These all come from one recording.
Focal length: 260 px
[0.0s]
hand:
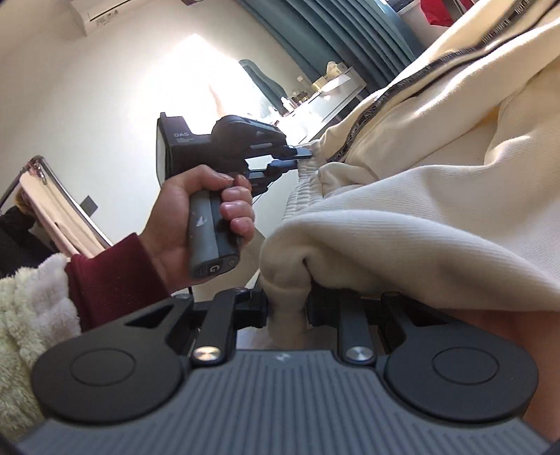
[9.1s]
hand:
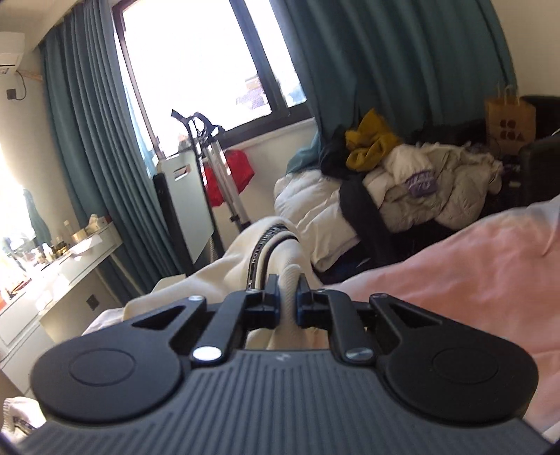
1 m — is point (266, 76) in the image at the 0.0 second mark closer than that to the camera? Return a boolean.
false
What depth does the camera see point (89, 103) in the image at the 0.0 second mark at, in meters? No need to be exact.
1.1
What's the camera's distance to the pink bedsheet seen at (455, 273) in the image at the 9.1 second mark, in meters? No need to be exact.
0.3
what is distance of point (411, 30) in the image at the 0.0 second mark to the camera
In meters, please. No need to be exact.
1.1
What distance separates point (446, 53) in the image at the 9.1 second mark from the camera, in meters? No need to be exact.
1.0
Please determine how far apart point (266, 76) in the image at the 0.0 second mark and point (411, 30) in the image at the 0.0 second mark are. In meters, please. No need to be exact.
1.0
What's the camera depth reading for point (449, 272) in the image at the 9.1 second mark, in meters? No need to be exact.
0.3
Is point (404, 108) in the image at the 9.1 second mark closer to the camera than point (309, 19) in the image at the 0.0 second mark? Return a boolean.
true
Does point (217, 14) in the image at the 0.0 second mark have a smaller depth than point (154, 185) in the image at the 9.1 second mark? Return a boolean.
false
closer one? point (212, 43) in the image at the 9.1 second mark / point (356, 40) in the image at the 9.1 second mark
point (356, 40) in the image at the 9.1 second mark
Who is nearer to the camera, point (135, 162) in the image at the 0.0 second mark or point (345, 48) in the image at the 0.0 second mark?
point (135, 162) in the image at the 0.0 second mark
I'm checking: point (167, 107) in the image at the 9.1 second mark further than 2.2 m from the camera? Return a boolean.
false
